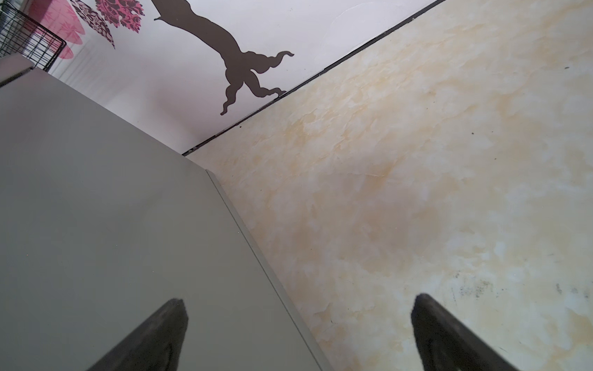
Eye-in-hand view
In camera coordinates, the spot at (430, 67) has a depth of 34.5 cm.
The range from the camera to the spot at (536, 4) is 29.2 cm.
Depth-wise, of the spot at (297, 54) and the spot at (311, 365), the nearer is the spot at (311, 365).
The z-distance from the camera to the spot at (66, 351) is 11.6 cm.
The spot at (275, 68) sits 54.0 cm from the camera.
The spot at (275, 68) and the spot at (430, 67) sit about 33.3 cm from each other.
